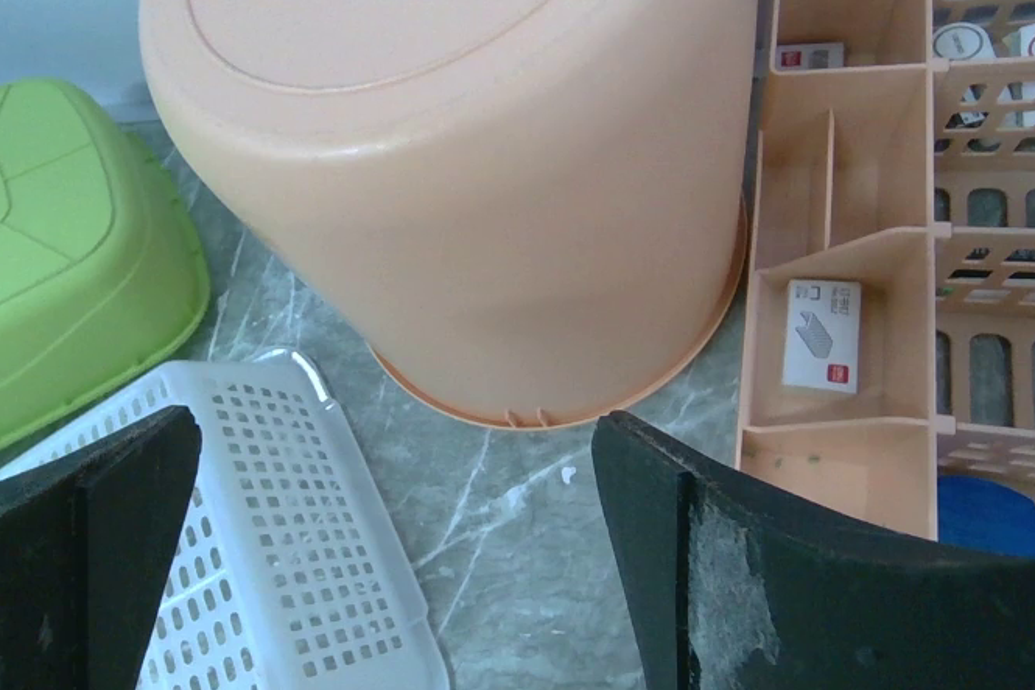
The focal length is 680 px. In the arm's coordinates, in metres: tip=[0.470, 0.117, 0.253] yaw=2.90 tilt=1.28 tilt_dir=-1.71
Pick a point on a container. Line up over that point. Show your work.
Container: at (442, 126)
Going straight down, the gripper lands at: (560, 538)
Gap right in the picture ≈ 0.012 m, ignoring height (the point only appears left of the landing spot because of the viewpoint)
Gap up in the picture ≈ 0.077 m
Picture right, in the arm's axes = (cos(yaw), sin(yaw)) = (cos(2.90), sin(2.90)) = (-0.971, 0.239)
Picture up, in the arm's axes = (-sin(yaw), cos(yaw)) = (-0.239, -0.971)
Move = gap right * picture right + gap up * picture up = 0.012 * (-0.971, 0.239) + 0.077 * (-0.239, -0.971) = (-0.030, -0.072) m
Target = tip + move = (0.470, 0.117) + (-0.030, -0.072) = (0.440, 0.045) m
Length of the move = sqrt((-0.030)^2 + (-0.072)^2) = 0.078 m
Lined up already (within 0.02 m)? 0.078 >= 0.02, so no
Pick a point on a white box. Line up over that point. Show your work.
White box: at (822, 332)
Going straight down, the gripper lands at: (560, 538)
Gap right in the picture ≈ 0.135 m
Gap up in the picture ≈ 0.084 m
Picture right, in the arm's axes = (cos(yaw), sin(yaw)) = (cos(2.90), sin(2.90)) = (-0.971, 0.239)
Picture up, in the arm's axes = (-sin(yaw), cos(yaw)) = (-0.239, -0.971)
Move = gap right * picture right + gap up * picture up = 0.135 * (-0.971, 0.239) + 0.084 * (-0.239, -0.971) = (-0.151, -0.049) m
Target = tip + move = (0.470, 0.117) + (-0.151, -0.049) = (0.319, 0.068) m
Length of the move = sqrt((-0.151)^2 + (-0.049)^2) = 0.159 m
Lined up already (within 0.02 m)? 0.159 >= 0.02, so no
